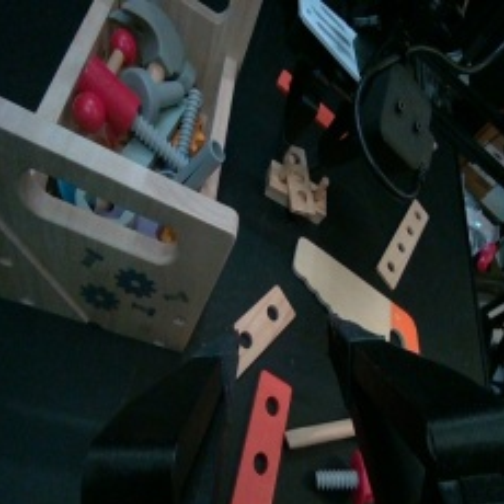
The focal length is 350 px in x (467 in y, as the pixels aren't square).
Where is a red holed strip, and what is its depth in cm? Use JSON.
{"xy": [253, 494], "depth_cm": 24.6}
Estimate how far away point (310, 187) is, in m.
0.371
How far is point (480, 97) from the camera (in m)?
0.690
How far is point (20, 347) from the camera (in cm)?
21.8
